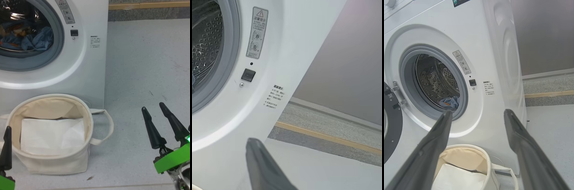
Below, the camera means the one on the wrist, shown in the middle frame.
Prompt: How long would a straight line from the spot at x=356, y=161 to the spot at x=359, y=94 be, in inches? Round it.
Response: Estimated: 18 in.

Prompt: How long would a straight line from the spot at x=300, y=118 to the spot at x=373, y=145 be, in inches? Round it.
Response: Estimated: 20 in.

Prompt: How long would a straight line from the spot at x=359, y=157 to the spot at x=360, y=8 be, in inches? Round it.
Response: Estimated: 34 in.

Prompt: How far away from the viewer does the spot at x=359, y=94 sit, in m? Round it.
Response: Estimated at 1.78 m.

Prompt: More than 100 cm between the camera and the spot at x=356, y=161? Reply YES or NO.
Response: YES

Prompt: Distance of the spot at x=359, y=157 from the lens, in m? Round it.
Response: That's 1.58 m.

